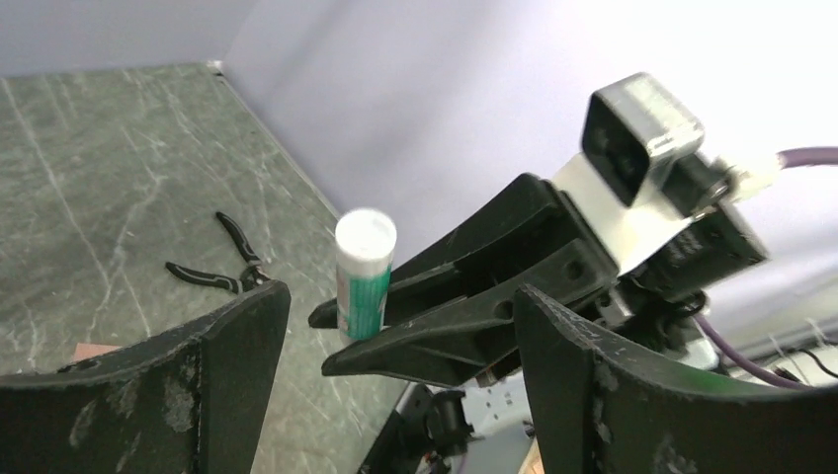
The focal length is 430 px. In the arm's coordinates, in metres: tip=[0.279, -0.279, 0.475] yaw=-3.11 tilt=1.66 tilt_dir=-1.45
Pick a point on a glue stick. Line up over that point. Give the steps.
Glue stick: pixel (364, 276)
Where the gripper would land: (375, 308)
Error right in the picture: about -0.015 m
Error up in the picture: about -0.004 m
Picture right, in the arm's axes = (cos(yaw), sin(yaw)) = (cos(-3.11), sin(-3.11)) = (-1.000, -0.032)
Picture up, in the arm's axes = (-sin(yaw), cos(yaw)) = (0.032, -1.000)
Move = error right * picture right + error up * picture up = -0.015 * (-1.000, -0.032) + (-0.004) * (0.032, -1.000) = (0.015, 0.004) m
Goal = tip + move = (0.279, -0.279) + (0.015, 0.004) = (0.294, -0.275) m
Length of the move = sqrt(0.015^2 + 0.004^2) = 0.016 m
Lined up before moving (within 0.02 m)? 0.016 < 0.02, so yes
